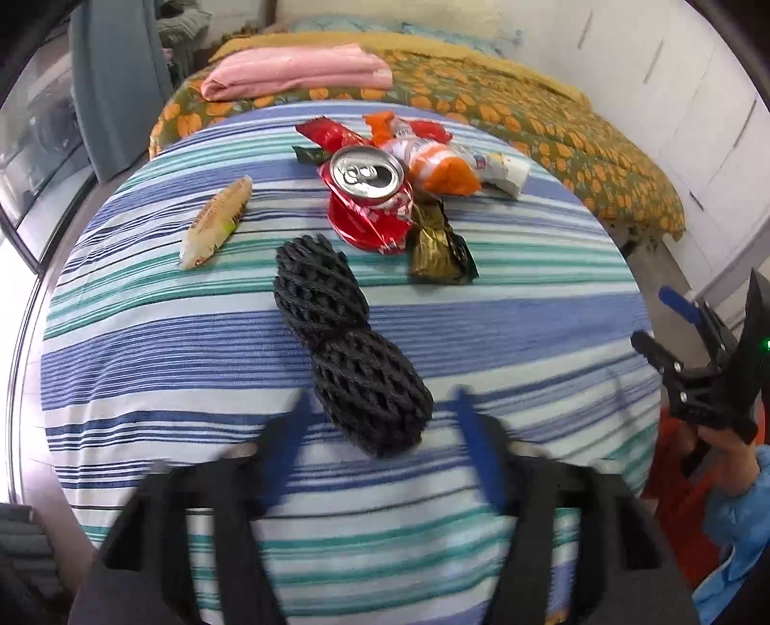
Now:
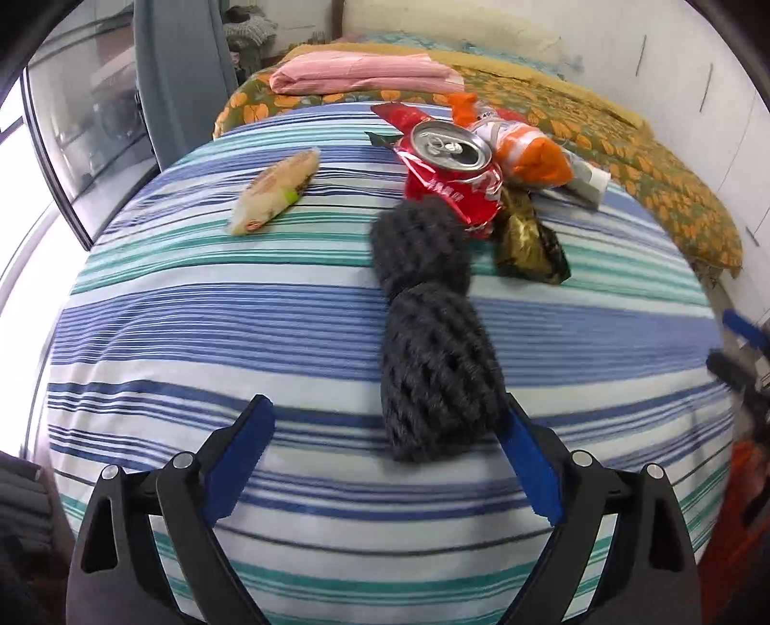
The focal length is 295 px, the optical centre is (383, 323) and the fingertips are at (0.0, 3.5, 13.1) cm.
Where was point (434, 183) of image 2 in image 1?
[353, 205]
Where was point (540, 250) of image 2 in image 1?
[448, 258]
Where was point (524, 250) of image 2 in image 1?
[432, 262]
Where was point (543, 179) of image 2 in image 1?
[451, 192]
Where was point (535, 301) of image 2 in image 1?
[445, 302]
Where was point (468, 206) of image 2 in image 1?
[382, 226]
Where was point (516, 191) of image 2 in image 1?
[427, 204]
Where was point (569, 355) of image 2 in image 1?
[477, 346]
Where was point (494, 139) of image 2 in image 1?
[407, 158]
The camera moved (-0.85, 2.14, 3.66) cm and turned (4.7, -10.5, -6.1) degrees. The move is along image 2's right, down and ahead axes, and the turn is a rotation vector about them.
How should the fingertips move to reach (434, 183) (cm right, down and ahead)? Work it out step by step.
Same point in image 1: (353, 205)
Lens distortion: too large to triangulate
Depth ≈ 16.4 cm
Right of the camera ≈ 3.1 cm
Down from the camera ≈ -8.5 cm
From the fingertips = (right, down, depth) − fingertips = (3.1, -8.5, 16.4) − (0.0, 3.5, 13.1) = (3.1, -12.0, 3.3) cm
Would the fingertips close on that exact spot? no
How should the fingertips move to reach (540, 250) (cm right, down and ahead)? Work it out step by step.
Same point in image 1: (448, 258)
Lens distortion: too large to triangulate
Depth ≈ 15.7 cm
Right of the camera ≈ 9.6 cm
Down from the camera ≈ -4.4 cm
From the fingertips = (right, down, depth) − fingertips = (9.6, -4.4, 15.7) − (0.0, 3.5, 13.1) = (9.6, -7.9, 2.6) cm
Would the fingertips close on that exact spot? no
